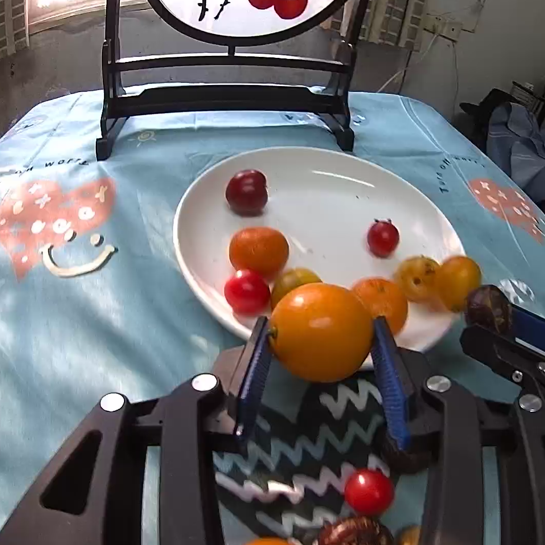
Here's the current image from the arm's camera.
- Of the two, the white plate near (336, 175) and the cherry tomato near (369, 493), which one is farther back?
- The white plate.
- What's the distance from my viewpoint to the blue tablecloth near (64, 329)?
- ~16.8 cm.
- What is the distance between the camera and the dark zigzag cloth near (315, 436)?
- ~17.0 cm.
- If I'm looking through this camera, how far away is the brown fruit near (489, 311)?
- ~14.3 cm.
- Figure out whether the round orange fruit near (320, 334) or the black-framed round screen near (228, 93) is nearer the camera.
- The round orange fruit.
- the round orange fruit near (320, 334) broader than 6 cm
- No.
